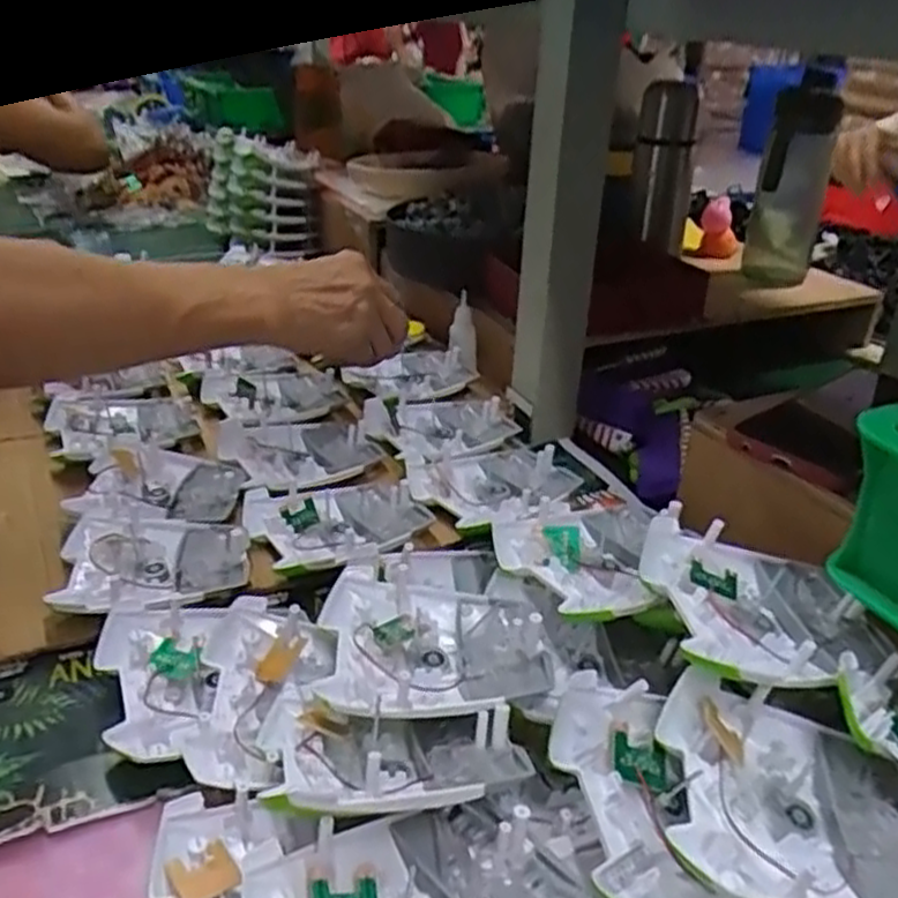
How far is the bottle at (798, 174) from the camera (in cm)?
87.7
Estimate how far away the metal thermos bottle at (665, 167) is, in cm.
86.4
